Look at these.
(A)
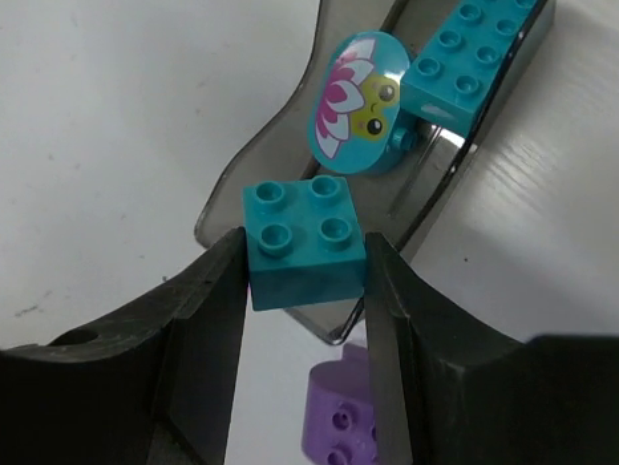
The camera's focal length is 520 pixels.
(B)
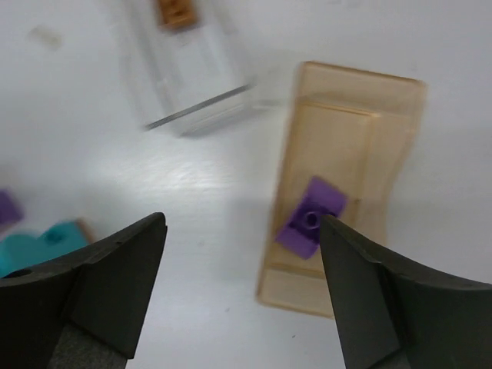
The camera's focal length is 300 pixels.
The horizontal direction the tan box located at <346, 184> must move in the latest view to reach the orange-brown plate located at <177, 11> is left.
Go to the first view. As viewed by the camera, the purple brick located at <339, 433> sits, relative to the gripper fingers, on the right.
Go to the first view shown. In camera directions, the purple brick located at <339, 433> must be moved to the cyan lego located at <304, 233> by 1.1 centimeters left, 8.3 centimeters up and 5.7 centimeters back.
